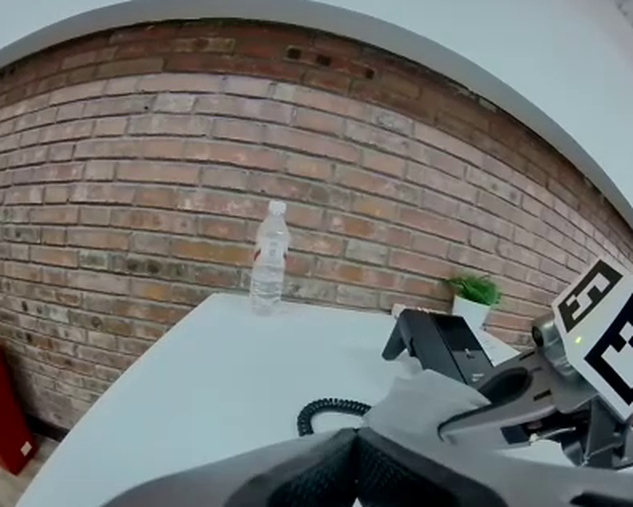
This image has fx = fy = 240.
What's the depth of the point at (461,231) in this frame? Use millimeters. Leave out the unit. 638
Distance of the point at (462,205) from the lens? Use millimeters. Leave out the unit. 632
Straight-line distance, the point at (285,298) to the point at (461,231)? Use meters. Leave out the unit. 0.534
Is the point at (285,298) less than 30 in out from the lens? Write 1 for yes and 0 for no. 1
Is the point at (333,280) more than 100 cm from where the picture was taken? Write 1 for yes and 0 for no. 0
